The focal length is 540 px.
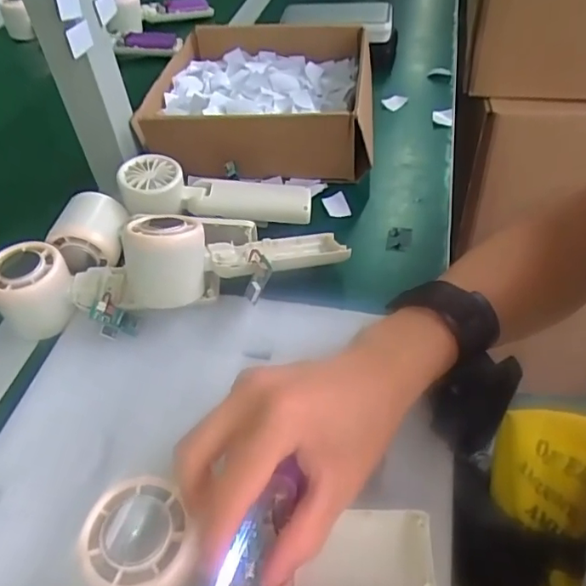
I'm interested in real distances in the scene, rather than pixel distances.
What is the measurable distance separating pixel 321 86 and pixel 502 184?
0.39m

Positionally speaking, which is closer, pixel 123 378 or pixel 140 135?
pixel 123 378

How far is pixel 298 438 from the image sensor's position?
0.789 feet

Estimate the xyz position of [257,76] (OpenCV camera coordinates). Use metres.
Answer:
(-0.039, -0.234, 0.581)

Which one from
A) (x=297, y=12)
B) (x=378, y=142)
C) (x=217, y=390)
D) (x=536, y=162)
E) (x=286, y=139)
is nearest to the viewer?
(x=217, y=390)

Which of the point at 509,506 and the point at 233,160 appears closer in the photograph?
the point at 509,506

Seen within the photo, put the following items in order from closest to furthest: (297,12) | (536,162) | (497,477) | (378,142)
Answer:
(497,477), (378,142), (297,12), (536,162)

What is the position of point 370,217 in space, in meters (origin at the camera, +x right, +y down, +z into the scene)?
(0.069, -0.067, 0.481)

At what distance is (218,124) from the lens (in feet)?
1.56

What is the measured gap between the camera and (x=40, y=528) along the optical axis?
12.37 inches

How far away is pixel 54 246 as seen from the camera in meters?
0.42

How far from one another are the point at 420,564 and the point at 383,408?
0.256 feet

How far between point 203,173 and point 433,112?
0.26 m

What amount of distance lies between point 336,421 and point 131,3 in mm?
734

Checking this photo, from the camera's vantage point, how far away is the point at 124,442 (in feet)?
1.15

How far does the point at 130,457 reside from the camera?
0.35 m

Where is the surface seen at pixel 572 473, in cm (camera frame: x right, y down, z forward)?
(20.5, 13.2, 40.4)

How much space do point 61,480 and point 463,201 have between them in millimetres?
728

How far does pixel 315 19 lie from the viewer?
0.69m

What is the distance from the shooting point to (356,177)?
508 millimetres

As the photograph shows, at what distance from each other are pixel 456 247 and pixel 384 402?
690 mm

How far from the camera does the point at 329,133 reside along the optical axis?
1.566ft

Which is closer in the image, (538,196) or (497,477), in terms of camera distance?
(497,477)
